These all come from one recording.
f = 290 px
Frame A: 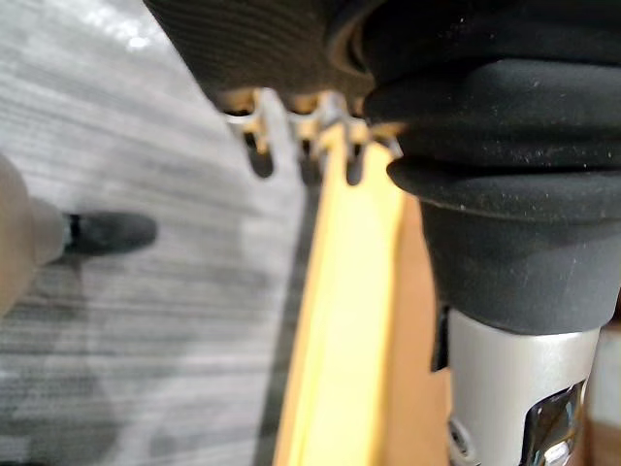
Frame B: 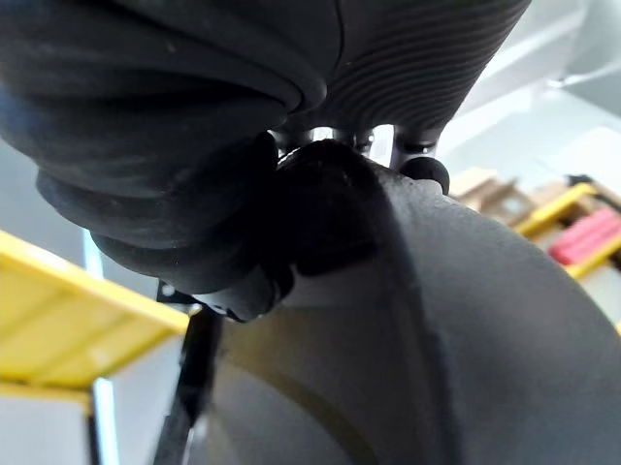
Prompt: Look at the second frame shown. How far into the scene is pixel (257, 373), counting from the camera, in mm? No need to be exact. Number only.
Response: 99

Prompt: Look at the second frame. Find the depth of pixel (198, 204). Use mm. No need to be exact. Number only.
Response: 62

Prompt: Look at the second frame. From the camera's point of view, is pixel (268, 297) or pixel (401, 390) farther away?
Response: pixel (268, 297)

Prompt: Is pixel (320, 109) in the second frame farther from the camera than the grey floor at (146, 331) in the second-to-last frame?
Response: No.

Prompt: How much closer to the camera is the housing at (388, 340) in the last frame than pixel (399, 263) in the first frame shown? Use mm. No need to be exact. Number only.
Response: 429

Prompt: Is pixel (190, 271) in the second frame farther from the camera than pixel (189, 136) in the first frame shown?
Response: No.

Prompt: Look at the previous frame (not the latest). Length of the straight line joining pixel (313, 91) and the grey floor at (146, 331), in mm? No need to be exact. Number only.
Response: 501

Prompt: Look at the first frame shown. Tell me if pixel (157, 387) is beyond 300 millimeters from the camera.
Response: Yes.

